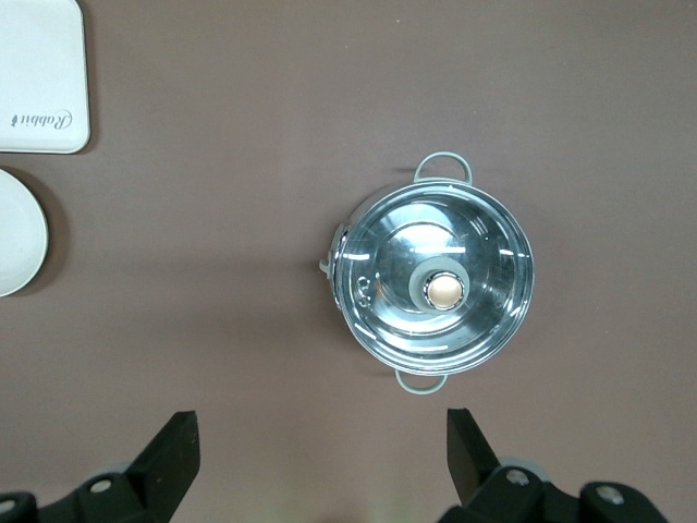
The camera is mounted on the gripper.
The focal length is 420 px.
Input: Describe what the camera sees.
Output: A pot with a see-through lid and two loop handles sits on a plain brownish-grey surface, right of centre. At the left edge are parts of a white rounded-corner item with writing on it and a white round item. Two black gripper fingers reach in from the bottom.
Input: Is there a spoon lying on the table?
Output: No, there is no spoon in view.
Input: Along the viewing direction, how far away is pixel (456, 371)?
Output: 0.527 metres
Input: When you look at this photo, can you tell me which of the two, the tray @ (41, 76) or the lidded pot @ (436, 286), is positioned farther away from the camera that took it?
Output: the tray
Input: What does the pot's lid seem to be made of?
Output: Clear glass with a metal rim
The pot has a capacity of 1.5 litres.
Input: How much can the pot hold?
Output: The pot can hold 1.5 litres.
